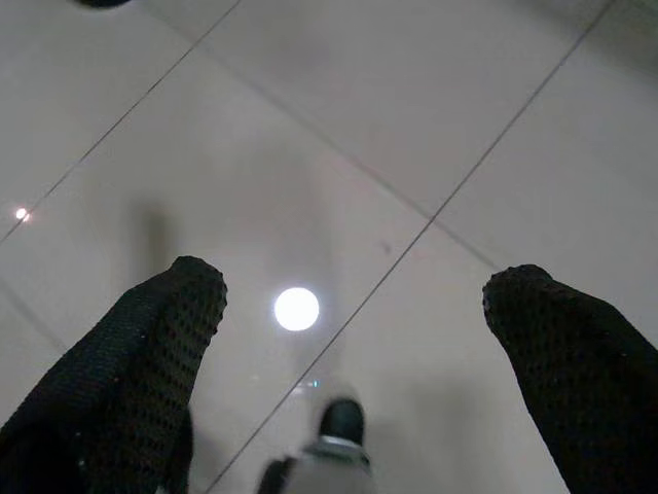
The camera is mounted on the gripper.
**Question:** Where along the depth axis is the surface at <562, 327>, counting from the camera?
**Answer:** 7.5 centimetres

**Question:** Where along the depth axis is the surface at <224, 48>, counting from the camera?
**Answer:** 77.5 centimetres

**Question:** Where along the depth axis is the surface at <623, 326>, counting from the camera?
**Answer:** 7.3 centimetres

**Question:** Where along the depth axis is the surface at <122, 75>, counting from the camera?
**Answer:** 78.8 centimetres

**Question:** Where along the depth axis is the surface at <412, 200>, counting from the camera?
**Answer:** 66.3 centimetres

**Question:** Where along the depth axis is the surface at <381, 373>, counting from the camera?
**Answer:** 60.8 centimetres

